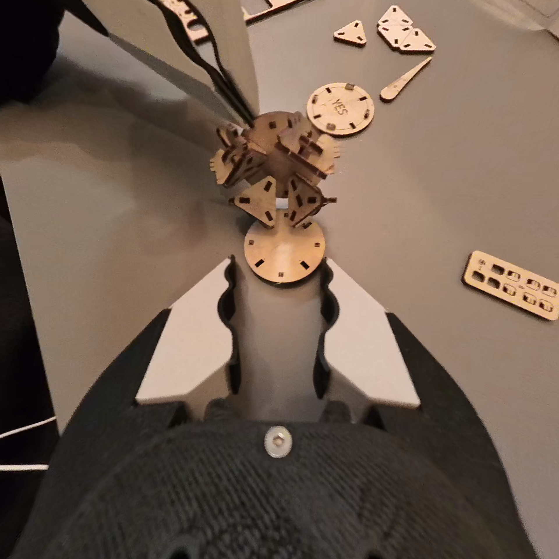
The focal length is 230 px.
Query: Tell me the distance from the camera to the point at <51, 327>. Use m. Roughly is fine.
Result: Maybe 0.15 meters.
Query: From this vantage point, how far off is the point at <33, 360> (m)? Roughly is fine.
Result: Its depth is about 0.15 meters.
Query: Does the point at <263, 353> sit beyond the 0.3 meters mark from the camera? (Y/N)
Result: N.
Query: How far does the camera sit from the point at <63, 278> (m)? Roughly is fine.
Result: The camera is 0.16 meters from the point at <63, 278>.
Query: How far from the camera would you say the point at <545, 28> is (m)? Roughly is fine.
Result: 0.20 meters, roughly.
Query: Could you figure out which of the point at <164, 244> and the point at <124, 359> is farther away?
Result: That's the point at <164, 244>.
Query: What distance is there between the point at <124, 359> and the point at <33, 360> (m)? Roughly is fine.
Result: Just about 0.14 meters.
